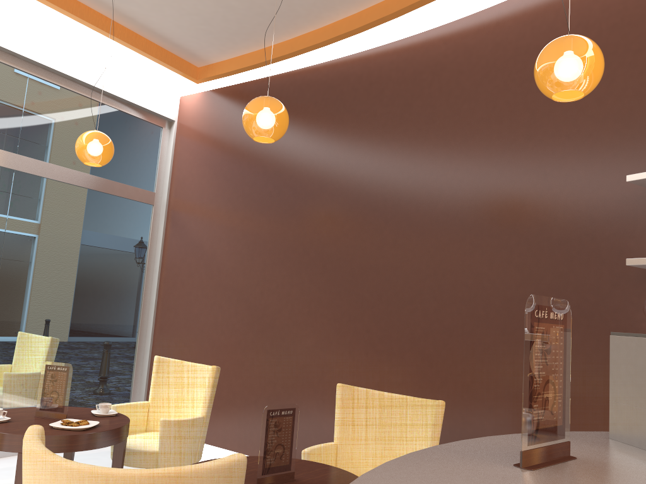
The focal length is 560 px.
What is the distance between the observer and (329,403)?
4679mm

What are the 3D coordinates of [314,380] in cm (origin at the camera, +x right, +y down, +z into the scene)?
(-7, 119, 482)

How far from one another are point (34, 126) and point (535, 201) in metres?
4.35

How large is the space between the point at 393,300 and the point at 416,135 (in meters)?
1.35

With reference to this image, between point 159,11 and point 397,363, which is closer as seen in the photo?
point 397,363

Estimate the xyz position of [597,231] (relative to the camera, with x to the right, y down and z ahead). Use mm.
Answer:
(1628, -62, 3323)

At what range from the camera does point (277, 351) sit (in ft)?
16.8

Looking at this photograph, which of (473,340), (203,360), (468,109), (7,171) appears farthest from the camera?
(203,360)

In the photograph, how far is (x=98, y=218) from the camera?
5650 mm

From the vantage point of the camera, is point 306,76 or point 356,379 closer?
point 356,379

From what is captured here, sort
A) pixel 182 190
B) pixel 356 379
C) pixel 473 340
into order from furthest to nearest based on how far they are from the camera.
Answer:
pixel 182 190
pixel 356 379
pixel 473 340

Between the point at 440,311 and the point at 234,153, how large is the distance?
2853mm

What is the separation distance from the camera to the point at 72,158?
5427 millimetres

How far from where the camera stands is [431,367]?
4101mm

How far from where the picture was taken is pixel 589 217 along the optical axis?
3374 mm

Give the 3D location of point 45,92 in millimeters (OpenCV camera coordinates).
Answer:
(-2581, -1395, 5208)

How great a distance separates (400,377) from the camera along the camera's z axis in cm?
427

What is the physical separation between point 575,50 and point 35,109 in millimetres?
4616

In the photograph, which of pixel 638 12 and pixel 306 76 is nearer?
pixel 638 12

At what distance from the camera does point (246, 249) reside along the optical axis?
5.53 m

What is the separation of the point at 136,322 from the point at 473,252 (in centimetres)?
378

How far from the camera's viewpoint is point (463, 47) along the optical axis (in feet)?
14.1

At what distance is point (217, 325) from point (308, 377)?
1235 millimetres
